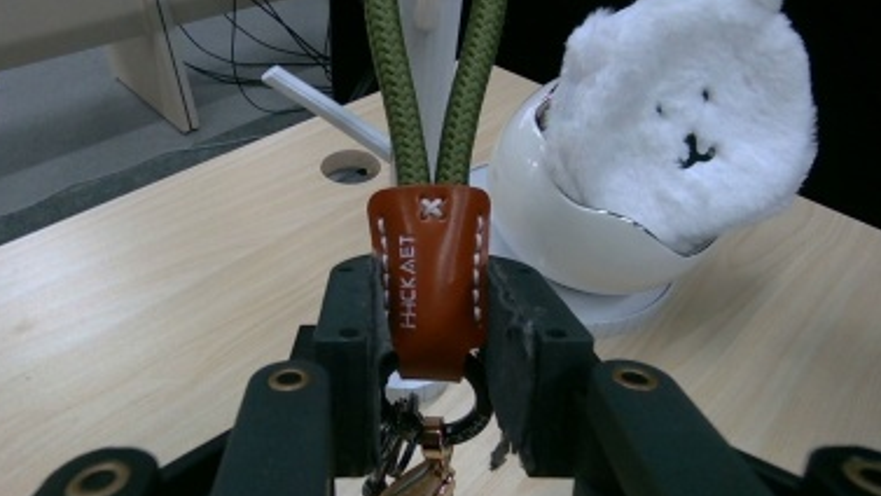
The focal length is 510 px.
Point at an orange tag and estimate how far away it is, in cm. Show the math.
Pixel: (428, 221)
Opposite edges: (429, 186), (429, 377)
Apparent size = 377 - 186 = 191 px
Physical size: about 3.6 cm
Distance from the camera = focal length * physical size / apparent size = 510 * 3.6 / 191 = 9.6 cm
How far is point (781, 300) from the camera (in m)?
0.33
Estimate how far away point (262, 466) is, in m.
0.05
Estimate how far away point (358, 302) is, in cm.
8.2
